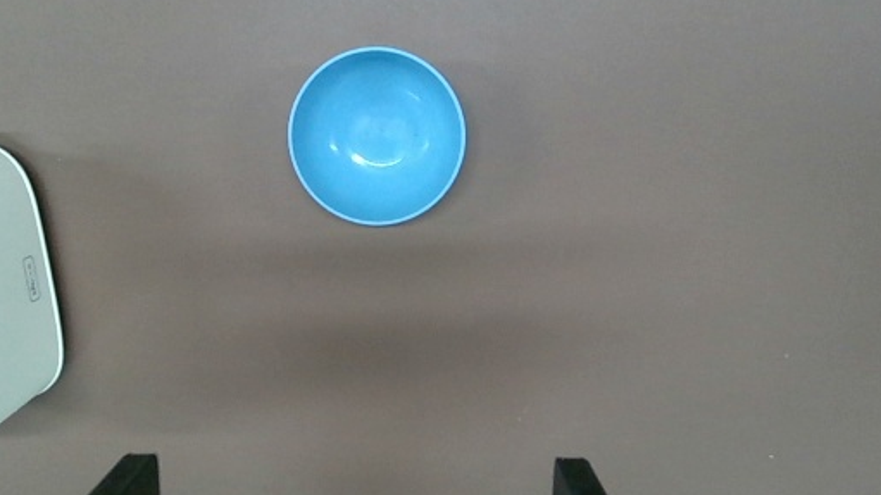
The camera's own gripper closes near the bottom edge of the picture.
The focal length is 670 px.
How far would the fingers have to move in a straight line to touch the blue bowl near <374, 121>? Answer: Approximately 404 mm.
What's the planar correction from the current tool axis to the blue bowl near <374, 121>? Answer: 12 mm to the left / 108 mm up.
